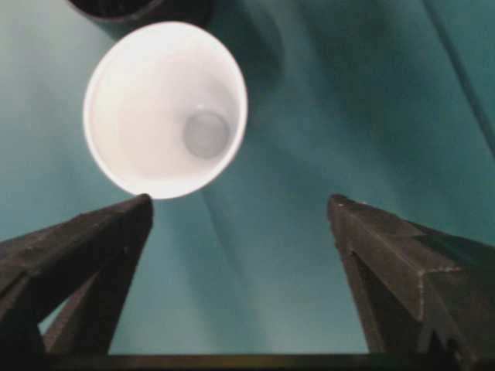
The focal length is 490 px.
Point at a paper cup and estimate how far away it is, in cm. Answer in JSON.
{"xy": [164, 108], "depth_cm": 27.9}
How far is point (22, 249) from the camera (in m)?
0.075
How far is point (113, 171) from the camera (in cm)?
23.1
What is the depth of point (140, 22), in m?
0.236
